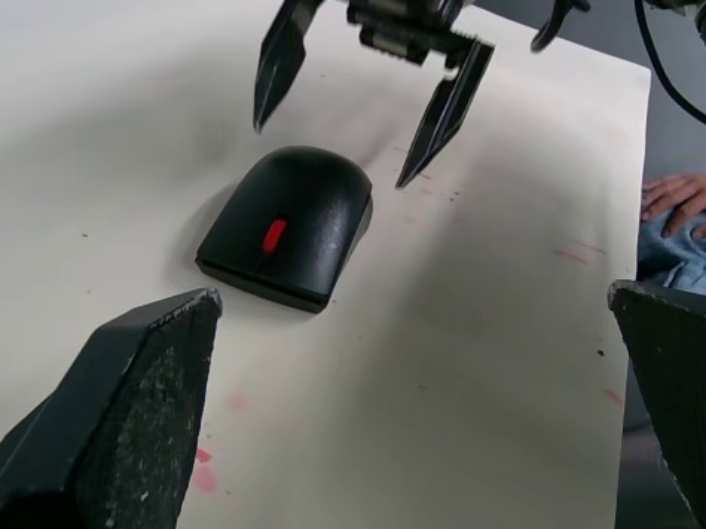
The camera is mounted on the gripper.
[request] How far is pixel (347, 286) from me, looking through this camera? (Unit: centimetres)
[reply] 26.6 centimetres.
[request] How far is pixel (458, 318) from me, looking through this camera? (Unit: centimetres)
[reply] 26.2 centimetres.
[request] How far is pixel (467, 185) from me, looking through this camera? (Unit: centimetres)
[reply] 36.2 centimetres.
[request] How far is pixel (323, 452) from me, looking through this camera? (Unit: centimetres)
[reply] 19.6 centimetres.
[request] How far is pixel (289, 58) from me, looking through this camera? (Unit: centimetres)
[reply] 30.5 centimetres.
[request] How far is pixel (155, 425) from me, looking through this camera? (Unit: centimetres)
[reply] 7.4 centimetres.
